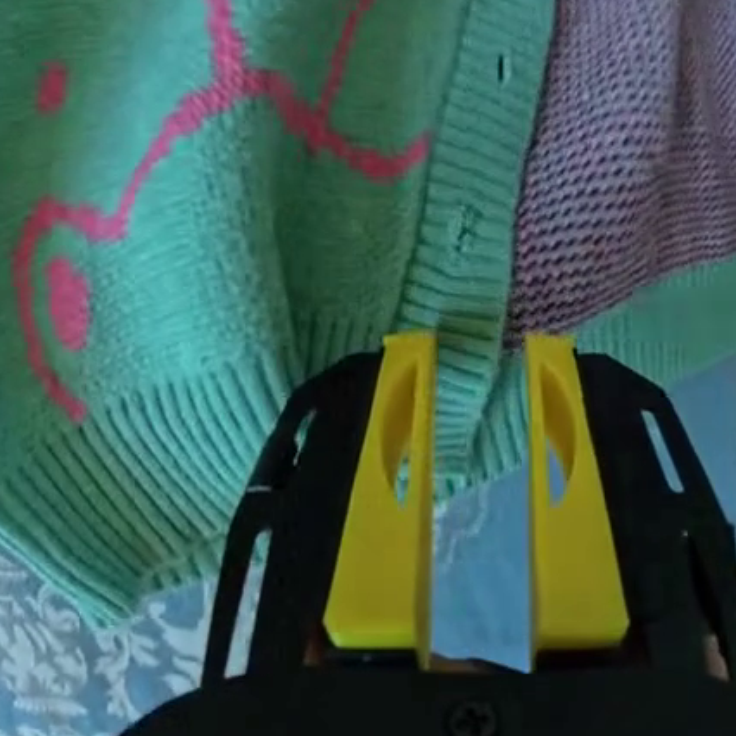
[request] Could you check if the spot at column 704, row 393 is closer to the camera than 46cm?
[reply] Yes.
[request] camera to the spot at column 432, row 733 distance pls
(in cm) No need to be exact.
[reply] 5cm.
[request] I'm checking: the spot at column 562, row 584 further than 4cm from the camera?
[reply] Yes.
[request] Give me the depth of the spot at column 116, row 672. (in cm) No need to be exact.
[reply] 24cm.
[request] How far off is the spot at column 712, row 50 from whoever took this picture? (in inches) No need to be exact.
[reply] 8in.
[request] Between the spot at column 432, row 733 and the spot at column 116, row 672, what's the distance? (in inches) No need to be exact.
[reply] 11in.
